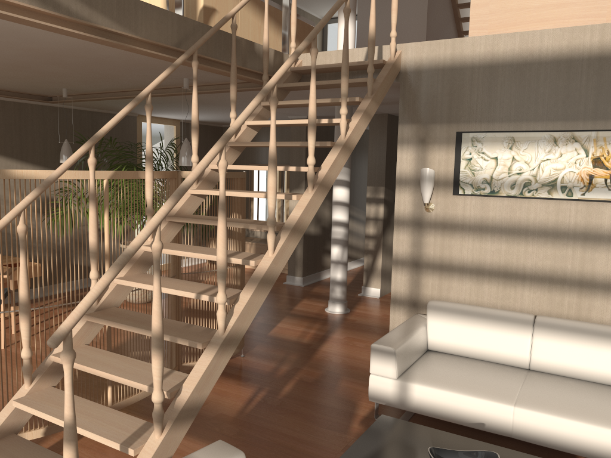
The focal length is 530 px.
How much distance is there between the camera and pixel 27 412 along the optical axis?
8.87 ft

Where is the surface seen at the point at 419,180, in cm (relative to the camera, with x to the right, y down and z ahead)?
(92, -39, 428)

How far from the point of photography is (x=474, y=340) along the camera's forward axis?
145 inches

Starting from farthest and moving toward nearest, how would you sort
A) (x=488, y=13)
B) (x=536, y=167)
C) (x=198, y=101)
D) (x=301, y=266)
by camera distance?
(x=301, y=266)
(x=198, y=101)
(x=488, y=13)
(x=536, y=167)

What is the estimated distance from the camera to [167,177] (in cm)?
371

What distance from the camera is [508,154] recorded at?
3.91 meters

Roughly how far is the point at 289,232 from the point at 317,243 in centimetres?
491

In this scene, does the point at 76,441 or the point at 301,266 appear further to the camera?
the point at 301,266

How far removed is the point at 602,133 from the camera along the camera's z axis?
360cm

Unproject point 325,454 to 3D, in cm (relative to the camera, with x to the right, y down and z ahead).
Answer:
(12, 134, 314)

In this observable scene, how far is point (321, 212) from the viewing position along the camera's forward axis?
26.0 ft

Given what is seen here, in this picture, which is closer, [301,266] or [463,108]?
[463,108]

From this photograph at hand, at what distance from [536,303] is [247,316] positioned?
2.34 m

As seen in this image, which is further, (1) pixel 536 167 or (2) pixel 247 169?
(1) pixel 536 167

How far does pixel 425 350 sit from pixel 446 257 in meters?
0.81

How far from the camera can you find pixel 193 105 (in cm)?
361

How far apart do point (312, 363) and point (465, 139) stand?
2.26 m

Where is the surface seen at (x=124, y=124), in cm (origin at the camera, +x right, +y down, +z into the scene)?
(-259, -150, 756)

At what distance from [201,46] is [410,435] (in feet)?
9.55

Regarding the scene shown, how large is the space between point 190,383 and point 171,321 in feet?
1.71

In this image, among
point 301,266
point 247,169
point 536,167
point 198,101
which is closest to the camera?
point 247,169

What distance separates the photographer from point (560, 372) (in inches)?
134

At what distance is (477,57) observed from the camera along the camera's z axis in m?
3.98
